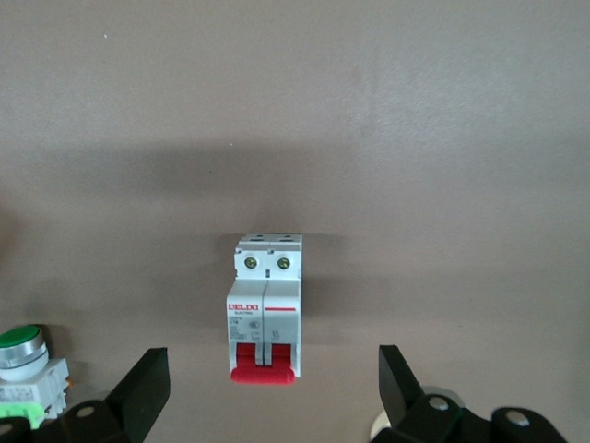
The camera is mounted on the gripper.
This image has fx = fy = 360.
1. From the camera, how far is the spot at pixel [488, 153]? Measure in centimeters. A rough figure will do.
Approximately 22 cm.
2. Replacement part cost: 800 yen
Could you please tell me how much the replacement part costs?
800 yen
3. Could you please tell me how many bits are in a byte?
Eight bits
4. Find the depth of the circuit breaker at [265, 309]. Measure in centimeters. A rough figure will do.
Depth: 18 cm.
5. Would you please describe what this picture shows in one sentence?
A white circuit breaker with a red switch lies on a plain greyish-beige surface, with a green-topped push button at the lower left and black gripper fingers at the bottom edge.
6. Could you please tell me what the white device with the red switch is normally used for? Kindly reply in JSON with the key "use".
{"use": "cutting off electrical current to protect a circuit from overload or short circuit"}
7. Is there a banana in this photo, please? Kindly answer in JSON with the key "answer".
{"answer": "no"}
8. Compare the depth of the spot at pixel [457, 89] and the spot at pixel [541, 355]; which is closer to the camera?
The spot at pixel [457, 89] is closer.
